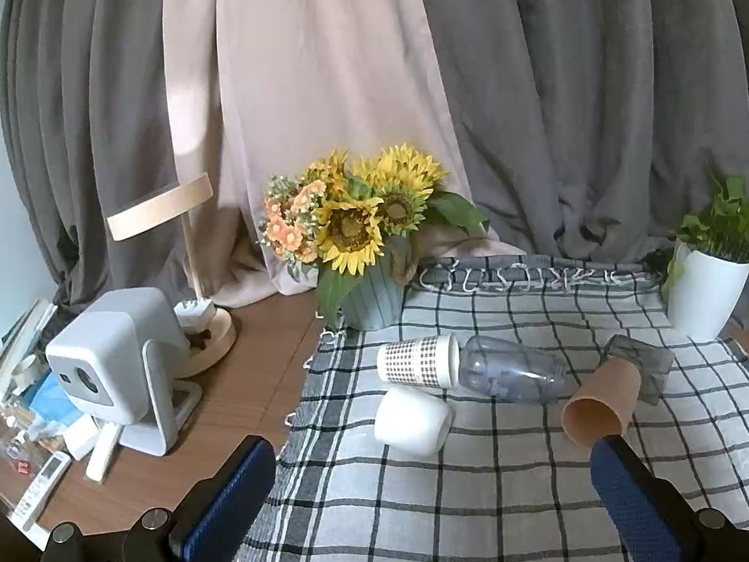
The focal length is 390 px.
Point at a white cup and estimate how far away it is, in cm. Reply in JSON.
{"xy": [411, 419], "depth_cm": 37.3}
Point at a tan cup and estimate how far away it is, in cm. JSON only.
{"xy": [612, 405], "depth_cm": 34.9}
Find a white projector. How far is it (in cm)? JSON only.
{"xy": [115, 357], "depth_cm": 31.4}
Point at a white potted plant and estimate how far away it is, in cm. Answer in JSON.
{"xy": [716, 244], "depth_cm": 46.1}
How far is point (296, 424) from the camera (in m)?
0.441
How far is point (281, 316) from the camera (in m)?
0.663
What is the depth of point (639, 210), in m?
0.570
